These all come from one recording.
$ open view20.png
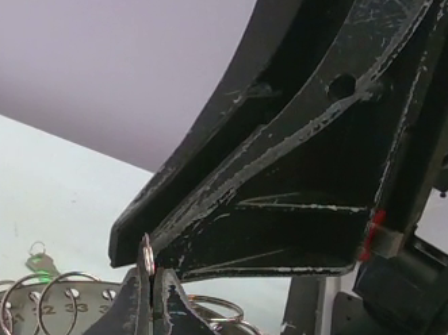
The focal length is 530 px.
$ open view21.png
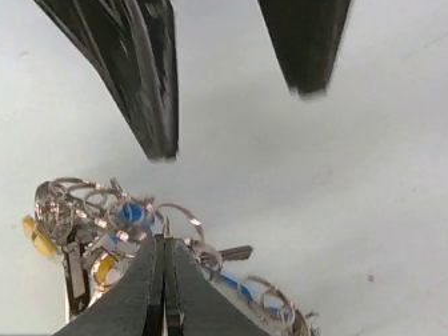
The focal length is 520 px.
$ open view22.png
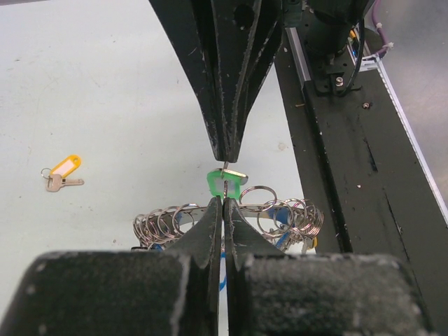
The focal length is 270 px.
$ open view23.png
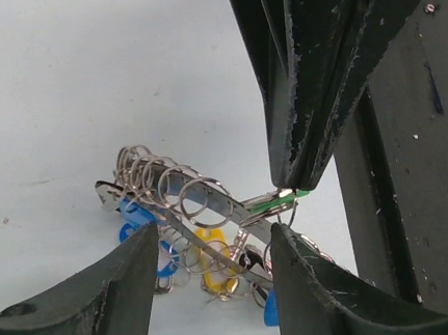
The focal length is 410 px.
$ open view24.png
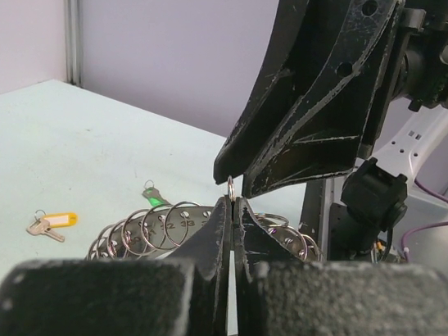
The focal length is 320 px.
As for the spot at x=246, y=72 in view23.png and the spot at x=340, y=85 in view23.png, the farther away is the spot at x=246, y=72 in view23.png.
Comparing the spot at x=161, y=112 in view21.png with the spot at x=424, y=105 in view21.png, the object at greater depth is the spot at x=424, y=105 in view21.png.
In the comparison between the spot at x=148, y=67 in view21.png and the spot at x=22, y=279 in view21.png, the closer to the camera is the spot at x=148, y=67 in view21.png.
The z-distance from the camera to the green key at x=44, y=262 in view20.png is 52.3 cm.
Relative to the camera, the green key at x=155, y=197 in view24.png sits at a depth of 53.9 cm.
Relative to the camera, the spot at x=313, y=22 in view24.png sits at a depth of 18.8 cm.
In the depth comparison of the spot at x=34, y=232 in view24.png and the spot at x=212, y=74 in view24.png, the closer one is the spot at x=34, y=232 in view24.png.
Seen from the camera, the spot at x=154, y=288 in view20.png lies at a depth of 12.2 cm.
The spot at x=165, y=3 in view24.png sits 75.3 cm from the camera.
